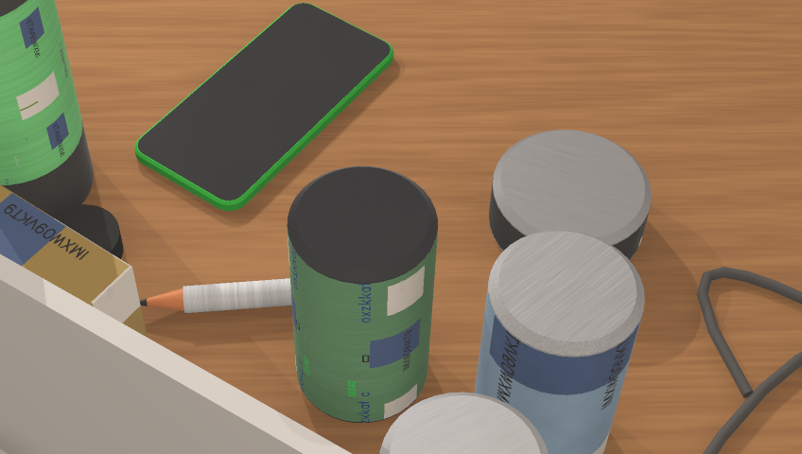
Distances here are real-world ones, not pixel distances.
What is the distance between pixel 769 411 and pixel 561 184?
0.517 ft

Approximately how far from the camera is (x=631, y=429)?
2.174 ft

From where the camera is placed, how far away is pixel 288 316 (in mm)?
701

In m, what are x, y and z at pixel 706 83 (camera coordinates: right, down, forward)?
(0.185, -0.087, 0.818)

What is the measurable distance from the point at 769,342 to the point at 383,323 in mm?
224

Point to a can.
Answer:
(362, 290)

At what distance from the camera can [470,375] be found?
0.68 meters

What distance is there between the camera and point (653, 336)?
69.9 centimetres

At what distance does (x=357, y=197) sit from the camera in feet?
1.95

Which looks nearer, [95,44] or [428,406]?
[428,406]

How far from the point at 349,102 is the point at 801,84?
27.5cm

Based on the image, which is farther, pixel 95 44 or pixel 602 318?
pixel 95 44

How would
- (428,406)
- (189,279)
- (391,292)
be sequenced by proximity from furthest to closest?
(189,279)
(391,292)
(428,406)

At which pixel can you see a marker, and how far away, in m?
(224, 296), 0.692 m

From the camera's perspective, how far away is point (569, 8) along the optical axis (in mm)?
858

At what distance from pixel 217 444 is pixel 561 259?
17.1 cm

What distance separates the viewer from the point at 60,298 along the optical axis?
0.49 metres

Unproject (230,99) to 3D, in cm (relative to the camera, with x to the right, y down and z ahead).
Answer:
(-10.0, -7.4, 78.8)

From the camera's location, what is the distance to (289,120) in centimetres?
77.8
